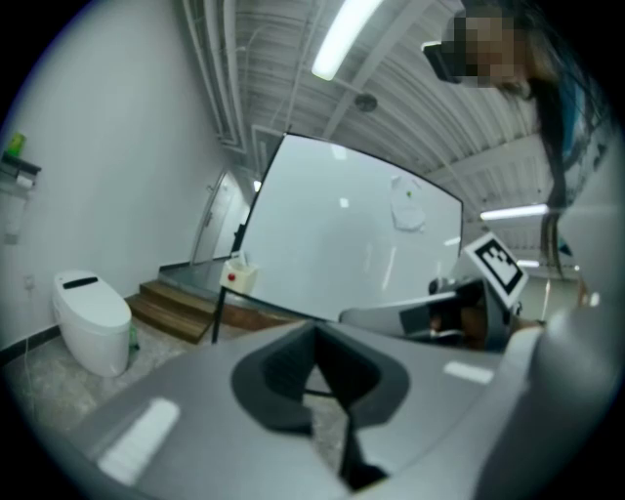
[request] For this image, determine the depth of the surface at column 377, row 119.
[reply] 52.9 in
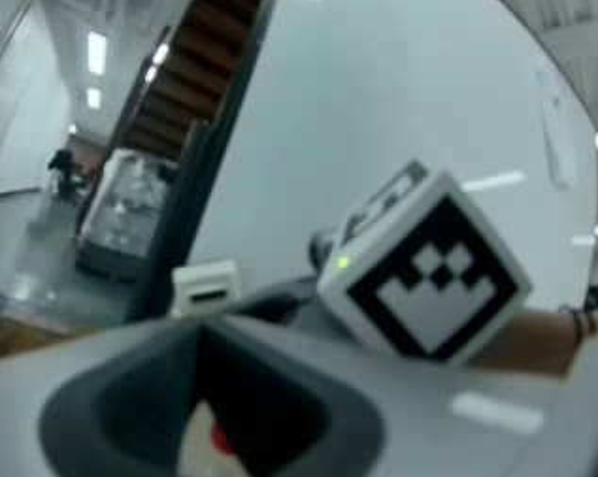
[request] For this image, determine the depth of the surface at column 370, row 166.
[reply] 14.3 in
